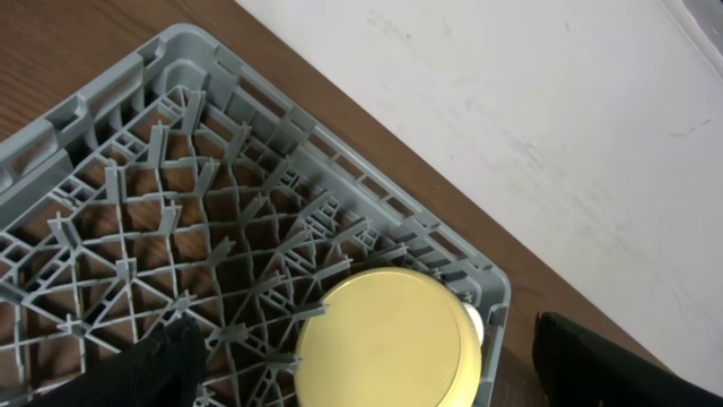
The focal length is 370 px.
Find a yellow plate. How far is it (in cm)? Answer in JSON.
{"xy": [390, 354], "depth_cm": 33.3}
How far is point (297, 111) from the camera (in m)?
0.403
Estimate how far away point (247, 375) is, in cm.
36.4
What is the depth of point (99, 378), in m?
0.063
